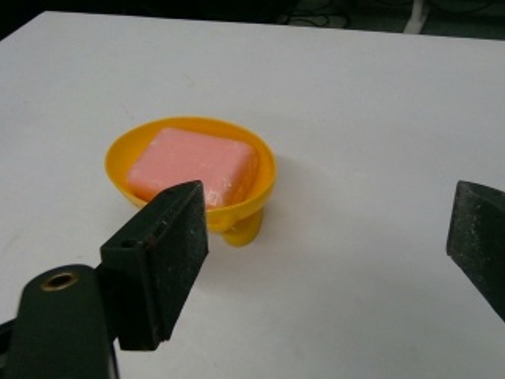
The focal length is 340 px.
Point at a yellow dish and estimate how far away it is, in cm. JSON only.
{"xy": [234, 220], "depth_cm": 20.7}
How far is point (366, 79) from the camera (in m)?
0.327
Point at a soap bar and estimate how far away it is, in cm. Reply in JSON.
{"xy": [187, 155], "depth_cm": 22.8}
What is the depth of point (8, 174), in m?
0.329
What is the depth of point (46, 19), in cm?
51.8
